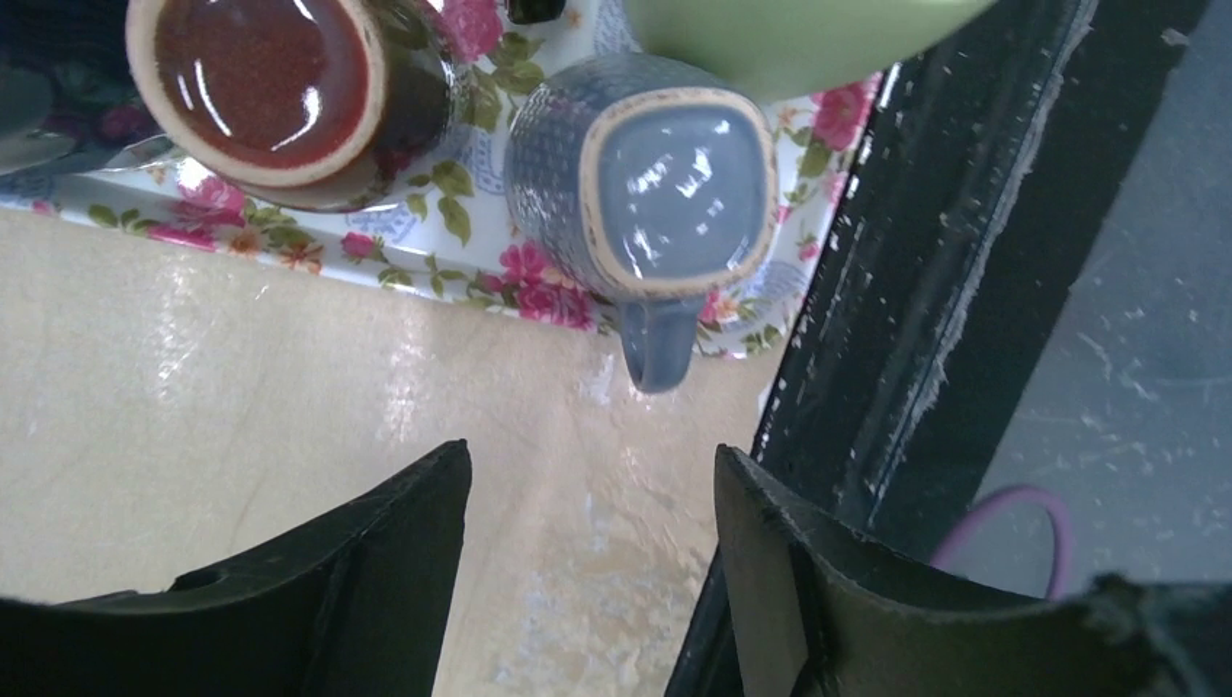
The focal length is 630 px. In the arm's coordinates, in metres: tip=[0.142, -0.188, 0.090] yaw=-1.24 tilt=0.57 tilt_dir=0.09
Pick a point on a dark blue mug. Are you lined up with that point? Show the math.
Dark blue mug: at (74, 116)
Where the gripper would land: (566, 355)
Offset right in the image ≈ -0.114 m
Offset up in the image ≈ 0.075 m
Image right, in the arm's axes = (cos(yaw), sin(yaw)) = (cos(-1.24), sin(-1.24)) = (0.325, -0.946)
Image up, in the arm's axes = (-sin(yaw), cos(yaw)) = (0.946, 0.325)
Move = offset right · image right + offset up · image up = -0.114 · (0.325, -0.946) + 0.075 · (0.946, 0.325) = (0.034, 0.132) m
Goal = tip + move = (0.142, -0.188) + (0.034, 0.132) = (0.176, -0.056) m
Distance to move = √(0.034² + 0.132²) = 0.136 m
Lined up (within 0.02 m)? 0.136 ≥ 0.02, so no
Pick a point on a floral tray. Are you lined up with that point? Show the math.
Floral tray: at (438, 247)
Where the gripper would land: (566, 355)
Offset right in the image ≈ -0.042 m
Offset up in the image ≈ 0.040 m
Image right, in the arm's axes = (cos(yaw), sin(yaw)) = (cos(-1.24), sin(-1.24)) = (0.325, -0.946)
Image up, in the arm's axes = (-sin(yaw), cos(yaw)) = (0.946, 0.325)
Move = offset right · image right + offset up · image up = -0.042 · (0.325, -0.946) + 0.040 · (0.946, 0.325) = (0.024, 0.053) m
Goal = tip + move = (0.142, -0.188) + (0.024, 0.053) = (0.166, -0.135) m
Distance to move = √(0.024² + 0.053²) = 0.058 m
Lined up (within 0.02 m)? 0.058 ≥ 0.02, so no
